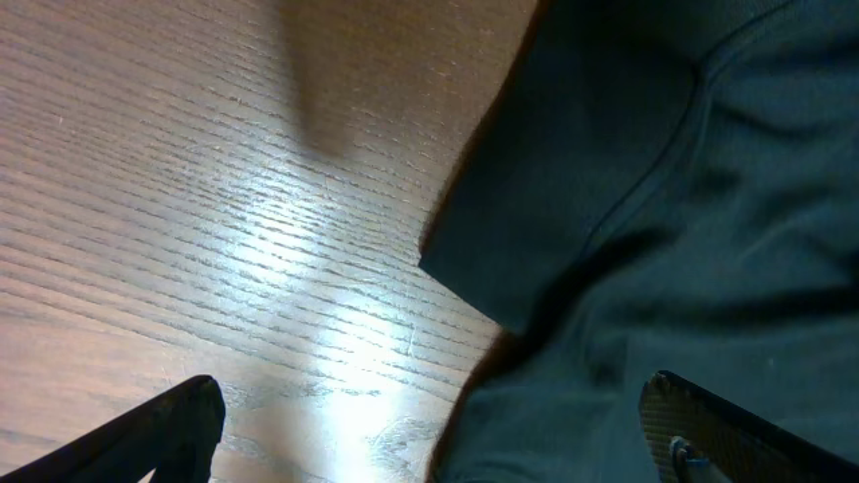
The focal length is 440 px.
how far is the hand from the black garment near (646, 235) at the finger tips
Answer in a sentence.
The black garment near (646, 235) is located 0.138 m from the end effector's fingertips.
